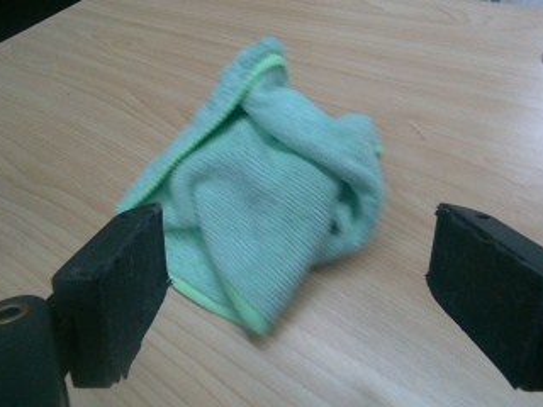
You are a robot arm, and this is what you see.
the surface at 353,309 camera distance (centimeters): 17.7
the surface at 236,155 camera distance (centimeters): 18.4
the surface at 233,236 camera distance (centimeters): 17.8
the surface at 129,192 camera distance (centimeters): 20.6
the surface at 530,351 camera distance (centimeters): 6.8
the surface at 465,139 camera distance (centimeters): 24.1
